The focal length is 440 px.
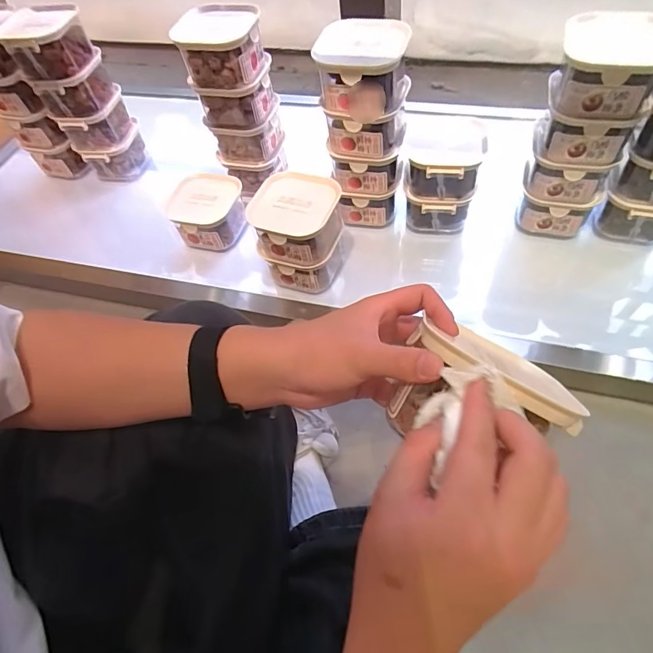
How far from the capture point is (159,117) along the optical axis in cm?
107.3

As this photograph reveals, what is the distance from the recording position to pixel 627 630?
17.67 inches

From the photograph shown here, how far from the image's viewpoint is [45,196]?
90.5 centimetres

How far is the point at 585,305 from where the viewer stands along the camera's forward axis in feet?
2.316

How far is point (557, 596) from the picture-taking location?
47.1 cm

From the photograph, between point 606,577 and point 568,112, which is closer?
point 606,577

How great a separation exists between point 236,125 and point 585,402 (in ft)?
2.182

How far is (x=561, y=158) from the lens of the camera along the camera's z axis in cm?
57.1

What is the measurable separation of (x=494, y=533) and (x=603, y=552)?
1.335ft

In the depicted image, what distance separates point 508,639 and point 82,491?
1.454 feet

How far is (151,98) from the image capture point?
1.044 metres

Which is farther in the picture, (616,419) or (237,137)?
(237,137)

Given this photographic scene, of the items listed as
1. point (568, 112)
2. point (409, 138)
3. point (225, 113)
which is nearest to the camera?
point (568, 112)

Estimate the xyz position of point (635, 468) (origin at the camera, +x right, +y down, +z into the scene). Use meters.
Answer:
(0.367, 0.169, 0.519)

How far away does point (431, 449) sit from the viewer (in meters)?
0.237

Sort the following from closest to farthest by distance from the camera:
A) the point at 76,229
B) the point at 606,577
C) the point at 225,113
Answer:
the point at 606,577 → the point at 225,113 → the point at 76,229

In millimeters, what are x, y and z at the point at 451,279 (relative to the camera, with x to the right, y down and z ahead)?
(226, -87, 794)

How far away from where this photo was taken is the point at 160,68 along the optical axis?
128.6 centimetres

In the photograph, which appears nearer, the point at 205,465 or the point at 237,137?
the point at 205,465

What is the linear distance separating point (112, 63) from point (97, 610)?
4.761 ft

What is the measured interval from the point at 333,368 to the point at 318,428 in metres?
0.262

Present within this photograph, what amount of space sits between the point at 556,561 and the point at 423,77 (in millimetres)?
1117

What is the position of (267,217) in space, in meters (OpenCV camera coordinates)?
(-0.079, -0.147, 0.594)
